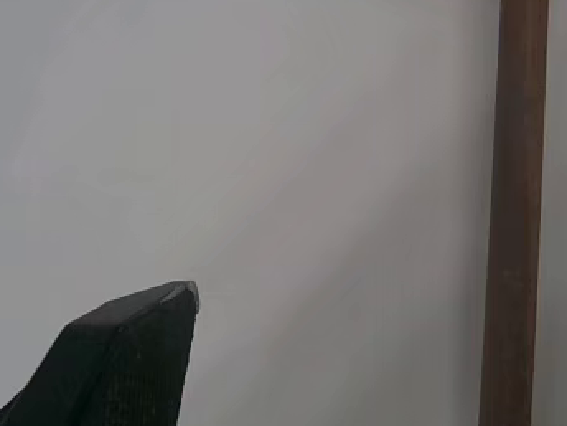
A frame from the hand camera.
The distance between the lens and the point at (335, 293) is 17.9 centimeters.
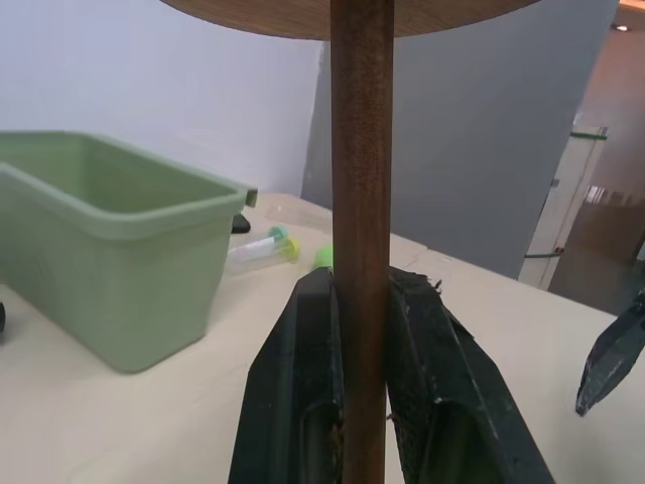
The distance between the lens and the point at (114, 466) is 24.4 centimeters.
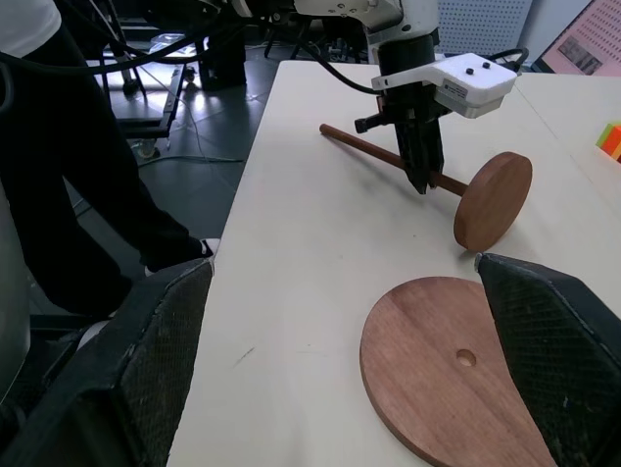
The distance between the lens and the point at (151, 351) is 6.5 centimeters.
